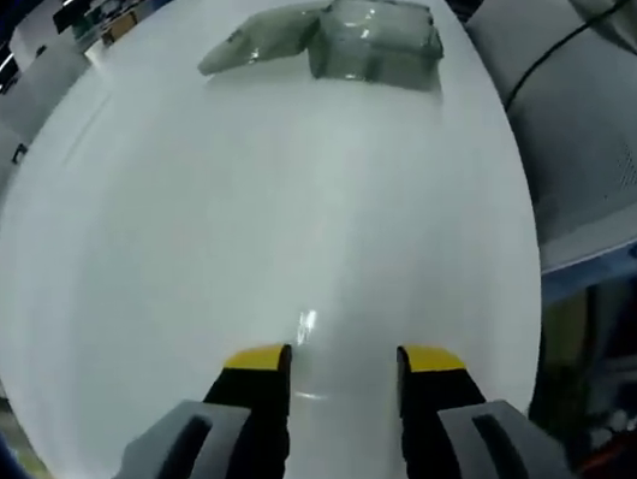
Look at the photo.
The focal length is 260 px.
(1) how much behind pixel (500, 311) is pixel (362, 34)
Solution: 0.054 m
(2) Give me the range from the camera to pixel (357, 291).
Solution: 0.137 m
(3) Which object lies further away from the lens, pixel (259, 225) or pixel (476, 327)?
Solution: Pixel (259, 225)
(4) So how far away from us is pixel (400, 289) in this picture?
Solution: 0.135 m
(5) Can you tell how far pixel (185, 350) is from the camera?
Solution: 0.132 m
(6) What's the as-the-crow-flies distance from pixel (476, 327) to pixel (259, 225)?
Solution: 0.146 m
